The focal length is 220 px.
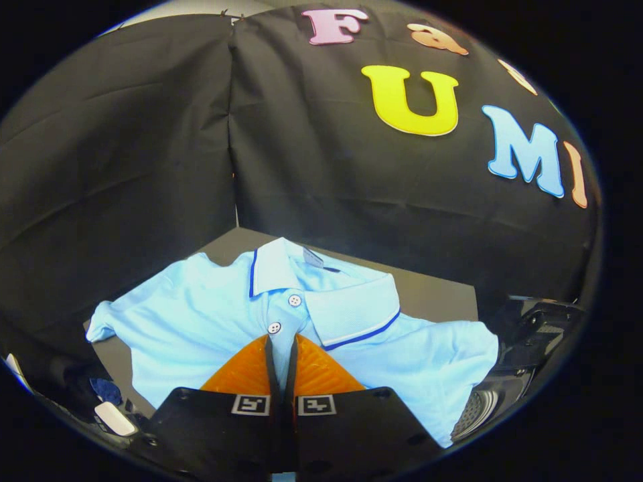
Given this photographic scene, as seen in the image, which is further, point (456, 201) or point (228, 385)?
point (456, 201)

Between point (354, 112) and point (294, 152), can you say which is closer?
point (354, 112)

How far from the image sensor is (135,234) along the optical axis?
44.8 centimetres

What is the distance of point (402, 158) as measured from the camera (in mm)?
606

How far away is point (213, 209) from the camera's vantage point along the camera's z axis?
67.2 centimetres

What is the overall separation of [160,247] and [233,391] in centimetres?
65.7

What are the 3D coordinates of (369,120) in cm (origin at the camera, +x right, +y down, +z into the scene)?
(16.9, -43.3, 56.6)

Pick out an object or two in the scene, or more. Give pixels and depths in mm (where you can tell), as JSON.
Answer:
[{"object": "dark washing machine", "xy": [535, 320]}, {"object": "dark table", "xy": [435, 294], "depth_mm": 215}, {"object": "light blue polo shirt", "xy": [201, 320], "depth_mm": 156}]

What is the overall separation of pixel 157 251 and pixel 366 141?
0.768m

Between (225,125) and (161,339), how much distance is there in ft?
2.495

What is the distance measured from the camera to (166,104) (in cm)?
38.0

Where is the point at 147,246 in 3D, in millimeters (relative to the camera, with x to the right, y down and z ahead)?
(-514, 17, 491)

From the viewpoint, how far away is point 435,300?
20.6 cm

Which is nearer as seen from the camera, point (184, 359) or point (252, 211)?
point (184, 359)

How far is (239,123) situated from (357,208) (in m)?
0.543

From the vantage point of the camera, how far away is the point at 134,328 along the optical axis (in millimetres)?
124

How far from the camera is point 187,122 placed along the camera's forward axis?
1.557 feet

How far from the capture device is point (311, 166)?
0.670 metres
